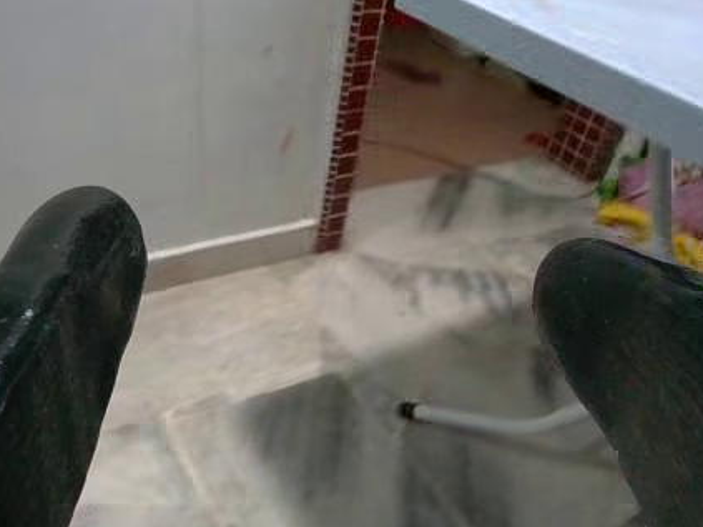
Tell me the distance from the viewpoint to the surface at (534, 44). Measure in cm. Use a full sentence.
From the lens, the surface at (534, 44) is about 61.4 cm away.

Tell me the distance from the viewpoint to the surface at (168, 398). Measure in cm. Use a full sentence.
From the lens, the surface at (168, 398) is about 112.1 cm away.

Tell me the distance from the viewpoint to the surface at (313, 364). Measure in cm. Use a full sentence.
From the lens, the surface at (313, 364) is about 123.0 cm away.

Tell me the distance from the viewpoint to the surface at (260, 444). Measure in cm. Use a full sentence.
From the lens, the surface at (260, 444) is about 108.1 cm away.

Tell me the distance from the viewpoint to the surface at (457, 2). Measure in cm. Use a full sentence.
From the lens, the surface at (457, 2) is about 67.1 cm away.

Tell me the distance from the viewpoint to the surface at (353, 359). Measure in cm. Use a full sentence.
From the lens, the surface at (353, 359) is about 125.7 cm away.

